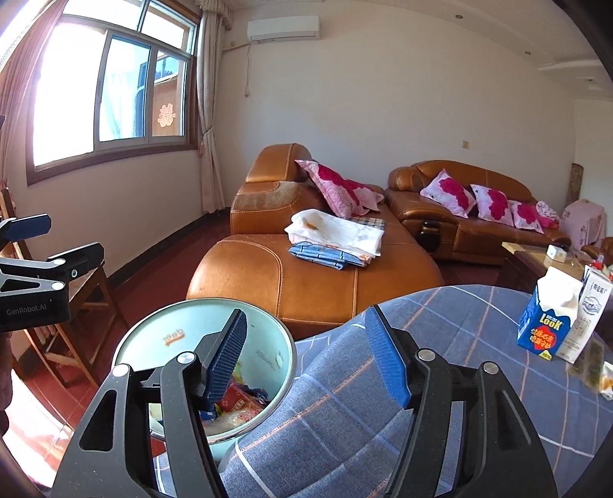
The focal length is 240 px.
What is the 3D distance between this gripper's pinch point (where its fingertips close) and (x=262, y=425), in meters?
0.11

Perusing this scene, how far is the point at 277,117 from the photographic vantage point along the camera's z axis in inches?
88.56

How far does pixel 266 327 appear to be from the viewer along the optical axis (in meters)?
0.30

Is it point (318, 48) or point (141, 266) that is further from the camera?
point (318, 48)

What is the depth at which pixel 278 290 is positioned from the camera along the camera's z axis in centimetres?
78.8

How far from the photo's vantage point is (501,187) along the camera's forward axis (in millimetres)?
1837

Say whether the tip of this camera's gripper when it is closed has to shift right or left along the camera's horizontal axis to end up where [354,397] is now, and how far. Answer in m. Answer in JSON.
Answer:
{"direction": "right", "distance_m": 0.042}

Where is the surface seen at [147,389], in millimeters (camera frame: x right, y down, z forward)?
(-55, 49, 59)

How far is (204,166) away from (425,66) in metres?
2.73

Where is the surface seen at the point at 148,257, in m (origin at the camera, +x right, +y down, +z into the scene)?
(-1.256, 0.048, 1.632)

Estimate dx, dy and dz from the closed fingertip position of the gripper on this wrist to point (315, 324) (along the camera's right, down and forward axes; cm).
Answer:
(3.7, 19.4, 59.2)

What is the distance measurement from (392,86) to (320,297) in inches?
96.05

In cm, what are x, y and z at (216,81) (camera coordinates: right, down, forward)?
(-95.2, -185.5, 197.2)

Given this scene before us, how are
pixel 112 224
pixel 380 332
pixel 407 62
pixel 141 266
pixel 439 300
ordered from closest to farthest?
pixel 380 332, pixel 439 300, pixel 112 224, pixel 141 266, pixel 407 62

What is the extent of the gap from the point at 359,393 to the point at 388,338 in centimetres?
12.3

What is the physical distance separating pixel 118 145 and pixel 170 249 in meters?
1.05

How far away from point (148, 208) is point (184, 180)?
0.56 meters

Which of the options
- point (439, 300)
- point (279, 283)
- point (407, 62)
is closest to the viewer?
point (439, 300)

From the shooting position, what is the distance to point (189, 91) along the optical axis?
1.80 m

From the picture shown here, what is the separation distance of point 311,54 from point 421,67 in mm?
1241

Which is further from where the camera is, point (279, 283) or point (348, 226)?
point (348, 226)

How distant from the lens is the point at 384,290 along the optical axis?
76.3 centimetres

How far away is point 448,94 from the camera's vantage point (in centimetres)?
187.0

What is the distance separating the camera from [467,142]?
6.711ft

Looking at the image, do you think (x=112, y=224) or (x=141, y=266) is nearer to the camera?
(x=112, y=224)

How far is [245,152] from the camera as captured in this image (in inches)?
95.11

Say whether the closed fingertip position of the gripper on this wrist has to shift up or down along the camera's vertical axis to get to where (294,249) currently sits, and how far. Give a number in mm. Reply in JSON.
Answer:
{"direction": "up", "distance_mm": 42}
